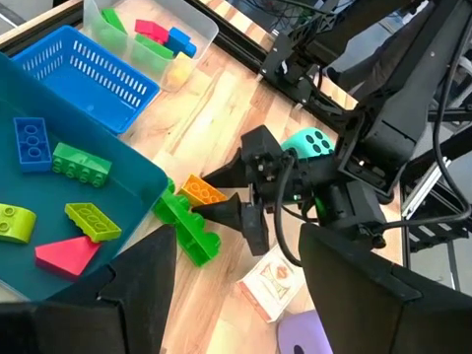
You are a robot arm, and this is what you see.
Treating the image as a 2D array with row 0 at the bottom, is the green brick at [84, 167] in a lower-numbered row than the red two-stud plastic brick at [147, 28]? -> yes
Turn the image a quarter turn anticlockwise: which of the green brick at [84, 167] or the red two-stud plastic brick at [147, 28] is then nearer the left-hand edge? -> the red two-stud plastic brick
